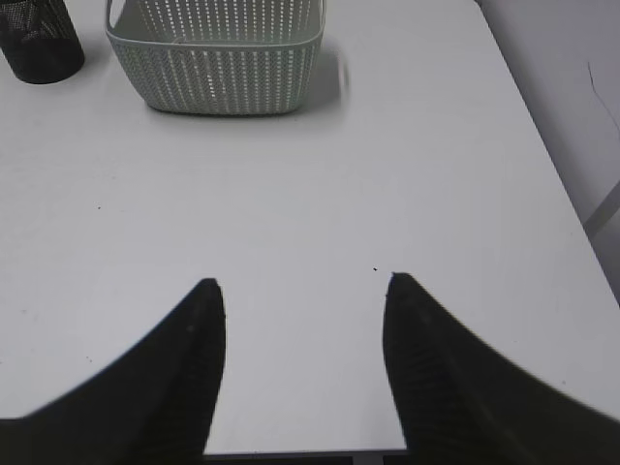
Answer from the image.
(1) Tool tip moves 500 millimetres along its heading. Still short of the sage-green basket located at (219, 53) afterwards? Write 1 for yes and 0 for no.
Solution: 0
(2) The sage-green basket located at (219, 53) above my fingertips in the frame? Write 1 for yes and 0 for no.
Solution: 1
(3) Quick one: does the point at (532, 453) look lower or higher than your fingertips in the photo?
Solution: lower
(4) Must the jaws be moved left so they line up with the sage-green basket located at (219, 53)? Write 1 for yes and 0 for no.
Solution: 1
